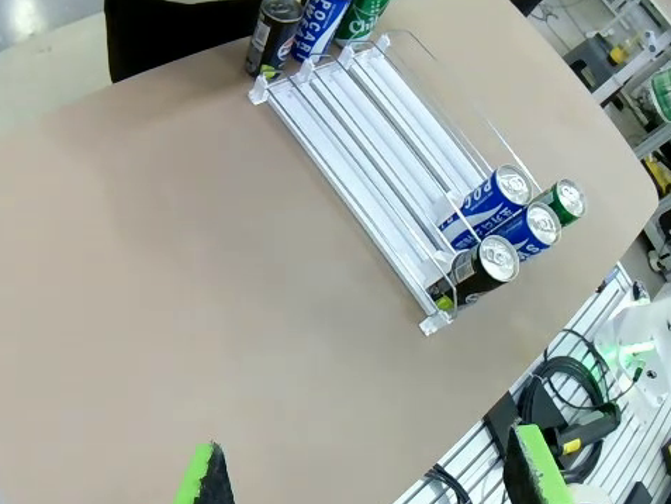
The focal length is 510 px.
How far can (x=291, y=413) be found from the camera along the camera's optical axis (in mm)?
509

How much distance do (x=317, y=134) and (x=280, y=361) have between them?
293 mm

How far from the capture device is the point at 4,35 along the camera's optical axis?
4.958 feet

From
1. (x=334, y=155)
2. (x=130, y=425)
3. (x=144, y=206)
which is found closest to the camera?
(x=130, y=425)

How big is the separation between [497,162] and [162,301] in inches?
21.03

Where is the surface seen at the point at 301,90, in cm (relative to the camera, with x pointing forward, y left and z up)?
(66.6, 4.5, 21.8)

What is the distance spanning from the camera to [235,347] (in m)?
0.515

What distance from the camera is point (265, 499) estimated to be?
18.31 inches

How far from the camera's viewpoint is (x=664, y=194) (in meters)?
2.239

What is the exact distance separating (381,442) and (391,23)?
2.149ft

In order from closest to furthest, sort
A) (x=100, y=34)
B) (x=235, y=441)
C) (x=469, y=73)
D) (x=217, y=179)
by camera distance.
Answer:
(x=235, y=441) → (x=217, y=179) → (x=469, y=73) → (x=100, y=34)

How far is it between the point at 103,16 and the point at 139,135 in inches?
59.91

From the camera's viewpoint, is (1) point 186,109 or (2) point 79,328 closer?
(2) point 79,328

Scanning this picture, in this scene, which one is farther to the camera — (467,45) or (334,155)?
(467,45)

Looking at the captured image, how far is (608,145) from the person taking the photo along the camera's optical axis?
915mm

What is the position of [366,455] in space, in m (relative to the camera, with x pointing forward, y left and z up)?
(0.518, -0.034, -0.218)

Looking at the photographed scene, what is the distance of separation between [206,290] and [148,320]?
0.227ft

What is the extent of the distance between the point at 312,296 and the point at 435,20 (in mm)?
586

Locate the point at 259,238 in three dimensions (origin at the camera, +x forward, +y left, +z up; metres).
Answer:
(0.570, 0.085, 0.016)

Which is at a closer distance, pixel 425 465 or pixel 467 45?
pixel 425 465

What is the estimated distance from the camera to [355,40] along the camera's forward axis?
0.713 meters

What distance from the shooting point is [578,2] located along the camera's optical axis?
318.3 cm

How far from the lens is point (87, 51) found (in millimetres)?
1607
